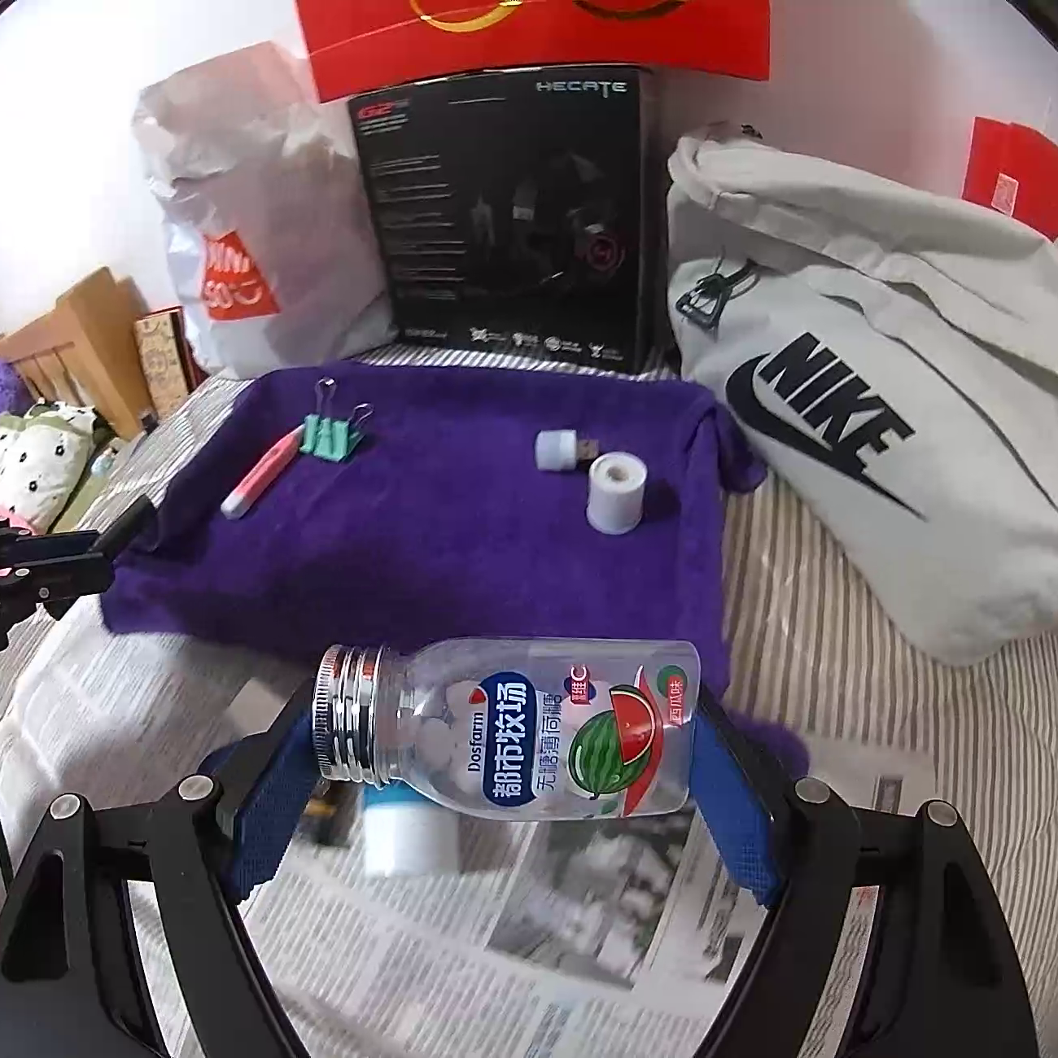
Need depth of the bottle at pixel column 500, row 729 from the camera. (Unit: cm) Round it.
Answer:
9 cm
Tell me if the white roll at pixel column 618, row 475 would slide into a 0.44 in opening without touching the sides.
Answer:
no
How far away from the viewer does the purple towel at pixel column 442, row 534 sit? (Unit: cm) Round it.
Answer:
27 cm
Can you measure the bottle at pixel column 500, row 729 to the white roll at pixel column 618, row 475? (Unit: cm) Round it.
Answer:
18 cm
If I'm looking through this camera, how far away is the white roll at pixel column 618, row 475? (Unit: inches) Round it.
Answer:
10 in
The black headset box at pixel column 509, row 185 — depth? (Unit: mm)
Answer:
267 mm
